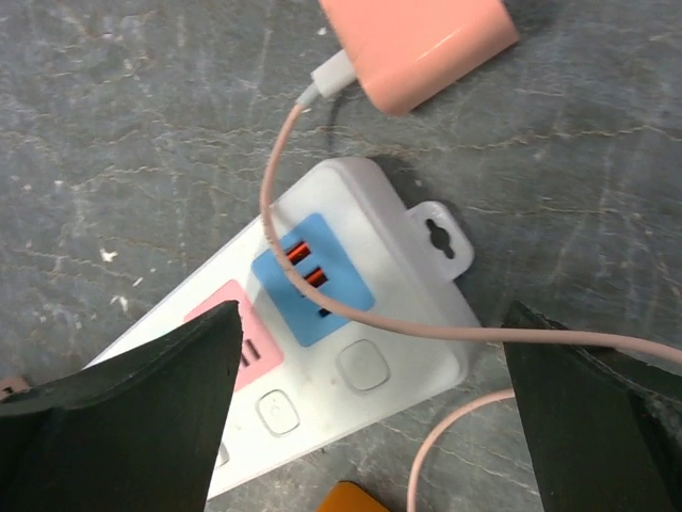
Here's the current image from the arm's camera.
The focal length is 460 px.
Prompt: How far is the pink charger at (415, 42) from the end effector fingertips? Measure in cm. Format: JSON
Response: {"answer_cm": 8.0}

